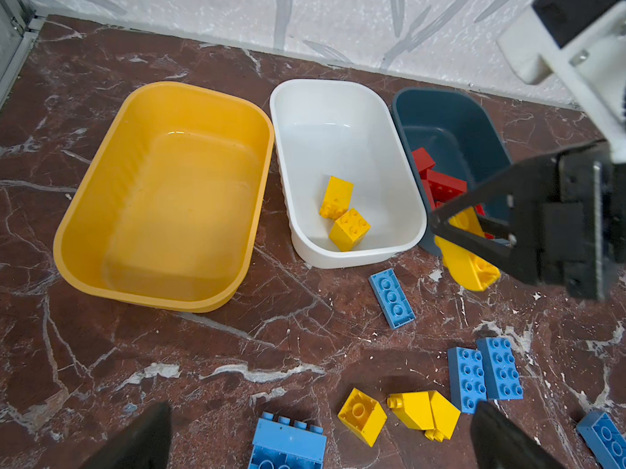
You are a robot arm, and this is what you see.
> Is the gap between the fingertips and the white tub located at 339,133 smaller than 0.3 m? Reply YES or NO.
NO
> Give the fingertip-relative position of the blue block located at 285,466, gripper frame. [meters]
0.029 to the left; 0.191 down; 0.096 forward
> Would a 0.4 m advance of the TCP along its approach vector fall short of the yellow tub located at 170,194? Reply YES or NO.
NO
